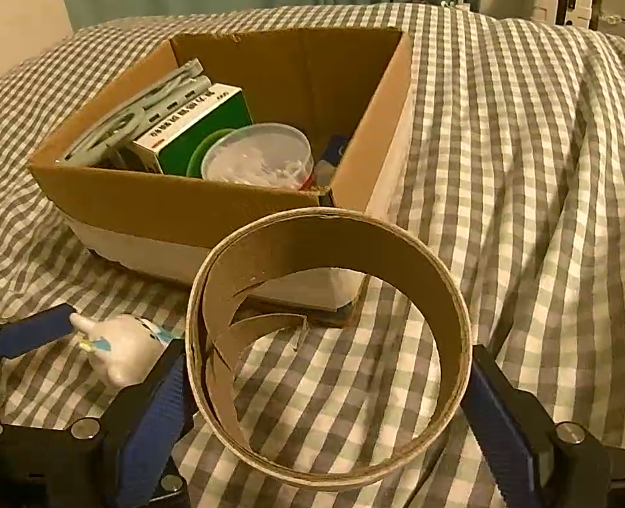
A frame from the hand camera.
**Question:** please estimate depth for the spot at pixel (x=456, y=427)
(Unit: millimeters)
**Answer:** Roughly 178 millimeters.

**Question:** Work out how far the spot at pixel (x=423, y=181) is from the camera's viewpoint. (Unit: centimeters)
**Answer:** The spot at pixel (x=423, y=181) sits about 30.9 centimeters away.

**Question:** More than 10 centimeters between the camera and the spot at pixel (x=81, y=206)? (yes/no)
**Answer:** yes

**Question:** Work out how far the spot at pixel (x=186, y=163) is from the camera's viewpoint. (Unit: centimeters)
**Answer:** Approximately 24.7 centimeters.

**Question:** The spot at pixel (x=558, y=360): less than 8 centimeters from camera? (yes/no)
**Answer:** no

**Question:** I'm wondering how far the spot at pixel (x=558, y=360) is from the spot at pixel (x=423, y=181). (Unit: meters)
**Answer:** My estimate is 0.175 meters.

